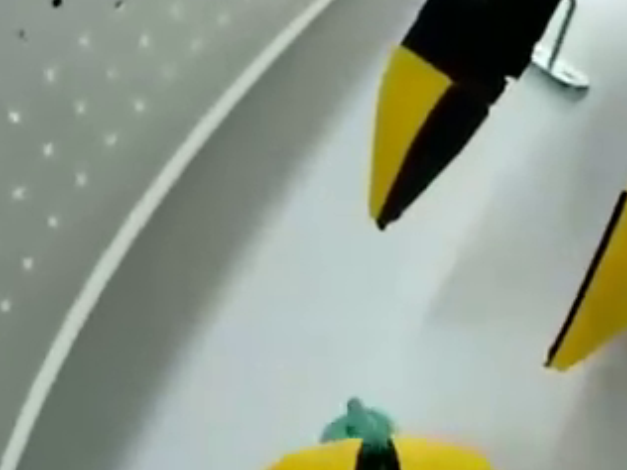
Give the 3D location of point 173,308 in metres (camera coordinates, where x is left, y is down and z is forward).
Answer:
(0.067, 0.034, 0.192)

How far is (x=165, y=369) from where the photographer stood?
0.176m

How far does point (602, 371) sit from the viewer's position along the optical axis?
10.9 cm

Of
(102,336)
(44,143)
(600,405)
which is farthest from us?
(102,336)

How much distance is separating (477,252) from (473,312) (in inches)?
0.95

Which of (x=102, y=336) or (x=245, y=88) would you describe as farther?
(x=245, y=88)

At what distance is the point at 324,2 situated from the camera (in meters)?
0.295

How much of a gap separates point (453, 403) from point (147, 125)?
205 millimetres

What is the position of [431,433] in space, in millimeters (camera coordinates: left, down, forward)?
(-37, 65, 123)

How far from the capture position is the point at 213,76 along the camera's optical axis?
24.5 cm

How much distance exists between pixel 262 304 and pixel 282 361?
2.8 cm

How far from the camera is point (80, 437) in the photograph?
17.5 centimetres

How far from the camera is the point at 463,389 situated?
0.414ft

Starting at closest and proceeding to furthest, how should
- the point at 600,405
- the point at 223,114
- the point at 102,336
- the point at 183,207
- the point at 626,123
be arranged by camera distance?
1. the point at 600,405
2. the point at 626,123
3. the point at 102,336
4. the point at 183,207
5. the point at 223,114

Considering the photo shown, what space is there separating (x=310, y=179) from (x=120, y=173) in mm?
107

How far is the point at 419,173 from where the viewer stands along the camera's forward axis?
0.110 metres

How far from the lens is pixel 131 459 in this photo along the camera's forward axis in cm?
15.8

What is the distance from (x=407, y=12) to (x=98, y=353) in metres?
0.281

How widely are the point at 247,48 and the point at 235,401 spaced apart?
0.214 m

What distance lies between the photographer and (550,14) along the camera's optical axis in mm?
89

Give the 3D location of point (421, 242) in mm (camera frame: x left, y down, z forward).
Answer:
(-42, 3, 161)

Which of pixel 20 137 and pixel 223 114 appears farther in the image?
pixel 223 114

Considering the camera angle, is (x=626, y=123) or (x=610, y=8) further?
(x=610, y=8)
